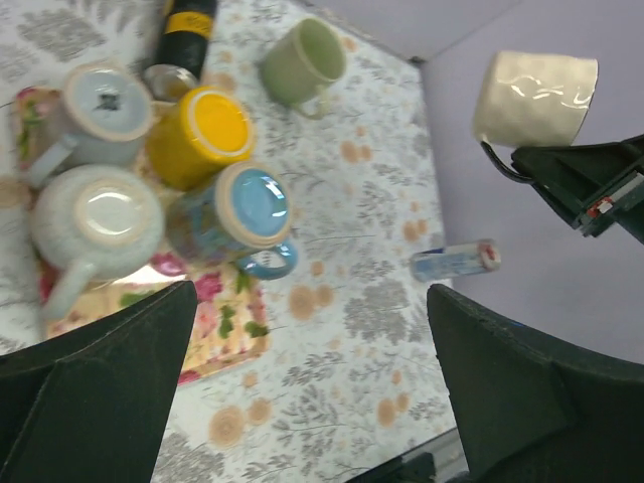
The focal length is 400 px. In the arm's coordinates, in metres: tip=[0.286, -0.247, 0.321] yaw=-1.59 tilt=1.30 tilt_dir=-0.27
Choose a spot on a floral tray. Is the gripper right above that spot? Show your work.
Floral tray: pixel (228, 336)
Spot straight below the gripper: (93, 339)
Offset right in the image ≈ 0.136 m
Offset up in the image ≈ 0.013 m
Image right, in the arm's axes = (cos(yaw), sin(yaw)) = (cos(-1.59), sin(-1.59)) = (-0.019, -1.000)
Image up, in the arm's axes = (-sin(yaw), cos(yaw)) = (1.000, -0.019)
Move = offset right · image right + offset up · image up = 0.136 · (-0.019, -1.000) + 0.013 · (1.000, -0.019) = (0.010, -0.136) m
New position = tip + move = (0.286, -0.247) + (0.010, -0.136) = (0.296, -0.383) m
Length of the move = √(0.010² + (-0.136)²) = 0.136 m
Lined up (within 0.02 m)? 0.136 ≥ 0.02, so no
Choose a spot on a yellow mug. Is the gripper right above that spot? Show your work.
Yellow mug: pixel (204, 133)
Spot straight below the gripper: (93, 339)
Offset right in the image ≈ 0.039 m
Offset up in the image ≈ 0.187 m
Image right, in the arm's axes = (cos(yaw), sin(yaw)) = (cos(-1.59), sin(-1.59)) = (-0.019, -1.000)
Image up, in the arm's axes = (-sin(yaw), cos(yaw)) = (1.000, -0.019)
Move = offset right · image right + offset up · image up = 0.039 · (-0.019, -1.000) + 0.187 · (1.000, -0.019) = (0.186, -0.043) m
New position = tip + move = (0.286, -0.247) + (0.186, -0.043) = (0.472, -0.290) m
Length of the move = √(0.186² + (-0.043)²) = 0.191 m
Lined up (within 0.02 m)? 0.191 ≥ 0.02, so no
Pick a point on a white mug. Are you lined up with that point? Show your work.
White mug: pixel (97, 220)
Spot straight below the gripper: (93, 339)
Offset right in the image ≈ -0.035 m
Offset up in the image ≈ 0.079 m
Image right, in the arm's axes = (cos(yaw), sin(yaw)) = (cos(-1.59), sin(-1.59)) = (-0.019, -1.000)
Image up, in the arm's axes = (-sin(yaw), cos(yaw)) = (1.000, -0.019)
Move = offset right · image right + offset up · image up = -0.035 · (-0.019, -1.000) + 0.079 · (1.000, -0.019) = (0.080, 0.033) m
New position = tip + move = (0.286, -0.247) + (0.080, 0.033) = (0.366, -0.214) m
Length of the move = √(0.080² + 0.033²) = 0.087 m
Lined up (within 0.02 m)? 0.087 ≥ 0.02, so no
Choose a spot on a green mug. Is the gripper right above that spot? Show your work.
Green mug: pixel (305, 62)
Spot straight below the gripper: (93, 339)
Offset right in the image ≈ 0.154 m
Offset up in the image ≈ 0.337 m
Image right, in the arm's axes = (cos(yaw), sin(yaw)) = (cos(-1.59), sin(-1.59)) = (-0.019, -1.000)
Image up, in the arm's axes = (-sin(yaw), cos(yaw)) = (1.000, -0.019)
Move = offset right · image right + offset up · image up = 0.154 · (-0.019, -1.000) + 0.337 · (1.000, -0.019) = (0.334, -0.160) m
New position = tip + move = (0.286, -0.247) + (0.334, -0.160) = (0.620, -0.407) m
Length of the move = √(0.334² + (-0.160)²) = 0.370 m
Lined up (within 0.02 m)? 0.370 ≥ 0.02, so no
